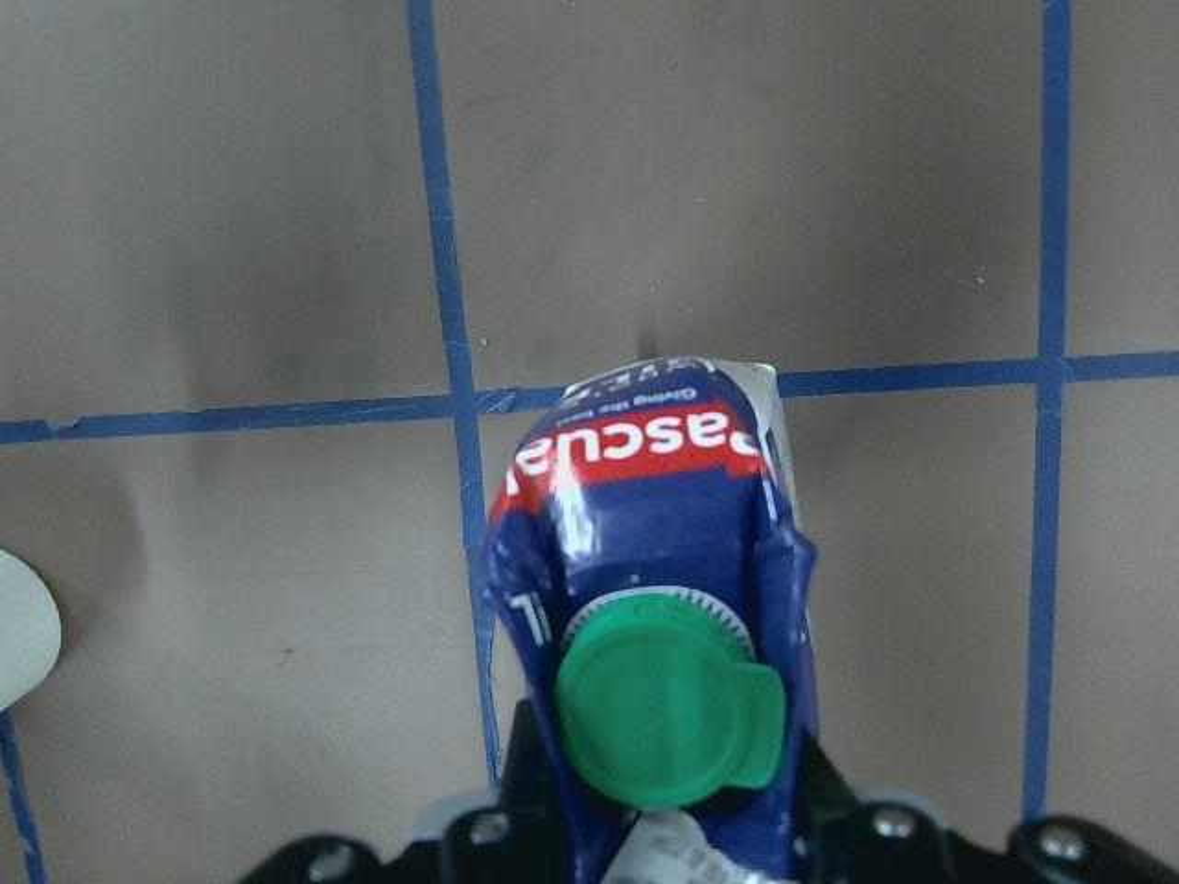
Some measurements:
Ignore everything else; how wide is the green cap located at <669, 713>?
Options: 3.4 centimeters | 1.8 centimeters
3.4 centimeters
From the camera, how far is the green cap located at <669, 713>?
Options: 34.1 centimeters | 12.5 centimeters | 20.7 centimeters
12.5 centimeters
